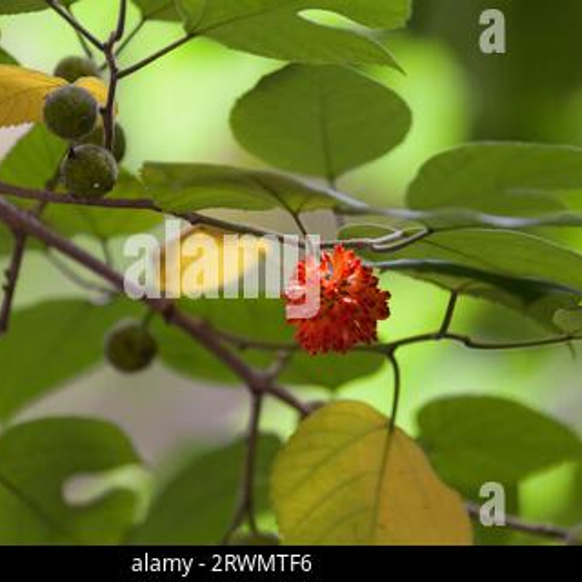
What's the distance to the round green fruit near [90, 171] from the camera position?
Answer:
approx. 480 mm
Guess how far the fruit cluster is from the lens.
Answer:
approx. 487 mm
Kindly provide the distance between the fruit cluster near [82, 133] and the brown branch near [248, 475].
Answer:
approx. 153 mm
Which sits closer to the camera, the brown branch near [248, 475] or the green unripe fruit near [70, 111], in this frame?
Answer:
the green unripe fruit
